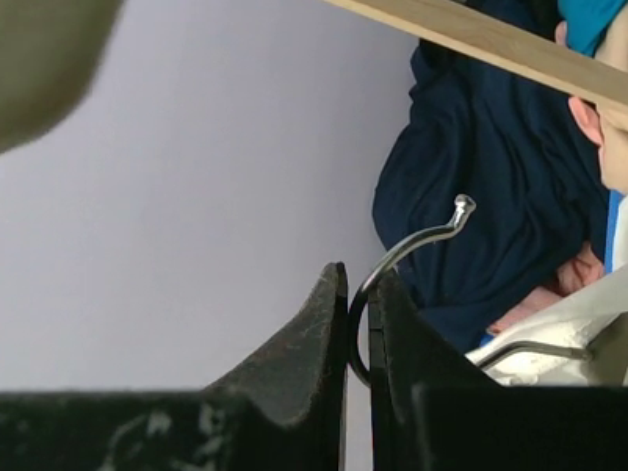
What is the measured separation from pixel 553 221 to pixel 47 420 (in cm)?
53.8

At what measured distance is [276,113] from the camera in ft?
2.275

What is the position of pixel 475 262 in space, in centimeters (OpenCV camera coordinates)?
(15.3, 2.5, 57.3)

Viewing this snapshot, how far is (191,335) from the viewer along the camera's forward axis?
65.8cm

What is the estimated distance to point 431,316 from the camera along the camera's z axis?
0.571 metres

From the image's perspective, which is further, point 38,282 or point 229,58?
point 229,58

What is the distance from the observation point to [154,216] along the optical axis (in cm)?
65.2

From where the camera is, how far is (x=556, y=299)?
0.501 m

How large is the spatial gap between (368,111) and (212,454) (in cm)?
71.2

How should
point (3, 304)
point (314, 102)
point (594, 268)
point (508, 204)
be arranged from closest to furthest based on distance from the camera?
1. point (594, 268)
2. point (508, 204)
3. point (3, 304)
4. point (314, 102)

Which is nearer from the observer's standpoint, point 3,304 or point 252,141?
point 3,304

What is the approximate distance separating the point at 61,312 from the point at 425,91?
45.4 centimetres

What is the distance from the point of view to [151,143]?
2.151ft

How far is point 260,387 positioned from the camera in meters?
0.084

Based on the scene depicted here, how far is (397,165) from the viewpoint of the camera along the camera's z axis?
696mm

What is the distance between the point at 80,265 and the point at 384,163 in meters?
0.345

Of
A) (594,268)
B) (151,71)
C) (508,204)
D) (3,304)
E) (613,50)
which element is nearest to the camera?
(613,50)

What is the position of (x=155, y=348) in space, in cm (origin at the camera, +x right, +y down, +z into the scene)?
(-15.8, 11.3, 64.8)

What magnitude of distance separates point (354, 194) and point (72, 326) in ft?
1.060

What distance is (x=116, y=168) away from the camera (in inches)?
25.38

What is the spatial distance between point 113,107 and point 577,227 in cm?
47.0

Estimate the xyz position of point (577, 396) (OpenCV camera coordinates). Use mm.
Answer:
(15, 9, 34)

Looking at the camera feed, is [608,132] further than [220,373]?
No
